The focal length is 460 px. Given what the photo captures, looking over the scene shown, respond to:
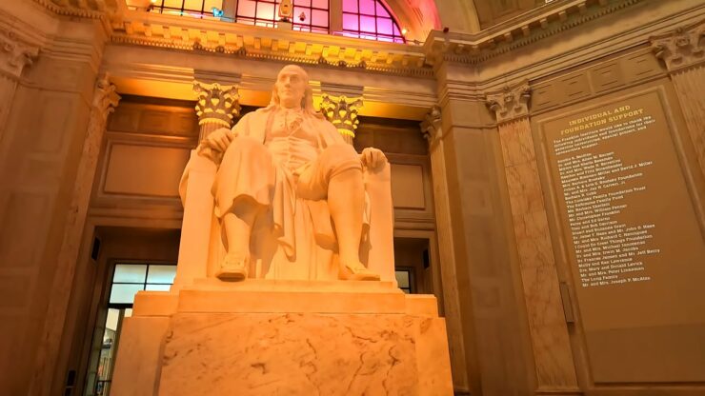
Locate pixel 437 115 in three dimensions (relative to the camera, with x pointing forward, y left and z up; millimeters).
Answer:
(8188, -1504, 1453)

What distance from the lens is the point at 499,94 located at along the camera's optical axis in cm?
754

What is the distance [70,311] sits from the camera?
6.63m

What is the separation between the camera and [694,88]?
5.98m

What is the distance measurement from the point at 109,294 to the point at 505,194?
6.48 metres

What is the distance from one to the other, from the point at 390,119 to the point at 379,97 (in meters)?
0.87

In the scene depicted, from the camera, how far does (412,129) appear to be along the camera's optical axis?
9.04 meters

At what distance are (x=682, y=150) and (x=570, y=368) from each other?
307cm

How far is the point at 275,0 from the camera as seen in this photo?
9352 mm

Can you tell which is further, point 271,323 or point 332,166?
point 332,166

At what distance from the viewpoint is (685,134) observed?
5.88m

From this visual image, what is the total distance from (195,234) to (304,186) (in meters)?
0.74

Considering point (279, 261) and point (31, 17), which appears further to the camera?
point (31, 17)

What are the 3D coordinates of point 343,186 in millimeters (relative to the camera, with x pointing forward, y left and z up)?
(2871, 56, 74)

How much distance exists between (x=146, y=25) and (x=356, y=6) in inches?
170

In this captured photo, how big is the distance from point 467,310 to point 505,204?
1686mm

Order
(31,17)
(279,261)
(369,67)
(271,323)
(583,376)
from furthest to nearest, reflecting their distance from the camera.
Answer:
(369,67), (31,17), (583,376), (279,261), (271,323)

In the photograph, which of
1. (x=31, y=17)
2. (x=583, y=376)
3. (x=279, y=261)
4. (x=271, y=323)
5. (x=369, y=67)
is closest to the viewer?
(x=271, y=323)

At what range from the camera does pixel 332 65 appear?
817cm

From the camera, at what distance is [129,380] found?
7.18ft

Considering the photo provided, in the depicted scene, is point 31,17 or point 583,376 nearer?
point 583,376

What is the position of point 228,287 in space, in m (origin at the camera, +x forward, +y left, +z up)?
(2.42, 0.65, -0.46)

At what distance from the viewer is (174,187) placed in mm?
7715
